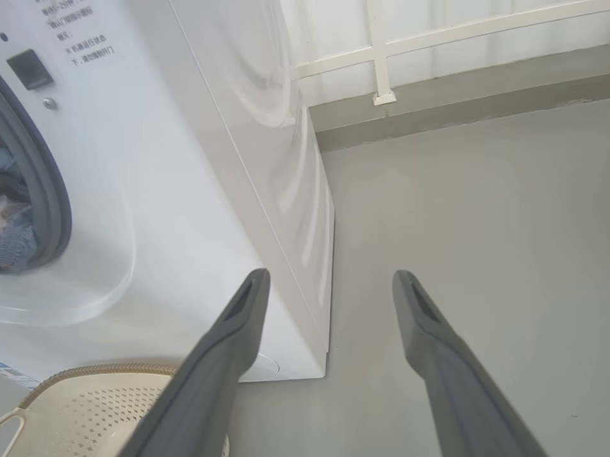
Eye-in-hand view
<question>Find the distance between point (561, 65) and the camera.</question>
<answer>About 0.811 meters from the camera.</answer>
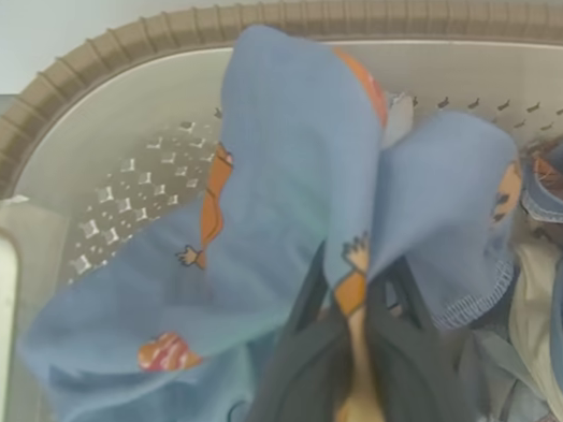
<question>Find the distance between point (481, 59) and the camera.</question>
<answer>About 0.173 meters from the camera.</answer>
